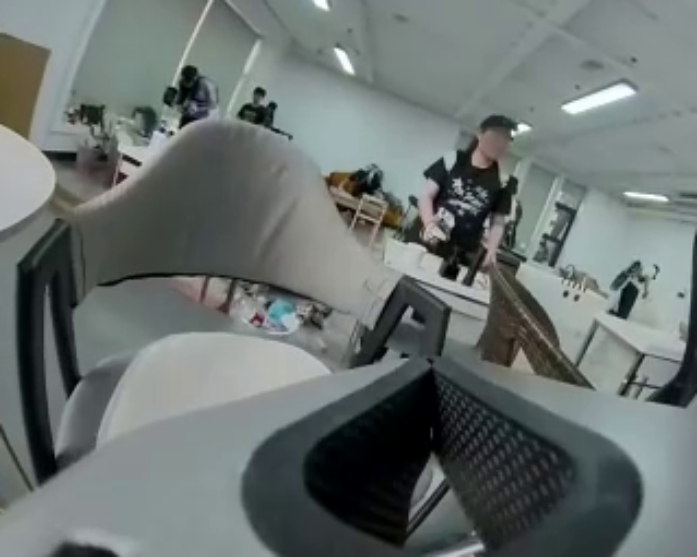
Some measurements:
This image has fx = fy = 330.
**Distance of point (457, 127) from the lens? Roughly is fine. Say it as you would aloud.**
Four hundred forty-four centimetres

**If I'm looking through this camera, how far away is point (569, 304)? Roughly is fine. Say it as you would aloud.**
Four hundred eleven centimetres

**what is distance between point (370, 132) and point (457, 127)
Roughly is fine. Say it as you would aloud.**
One hundred thirty-seven centimetres

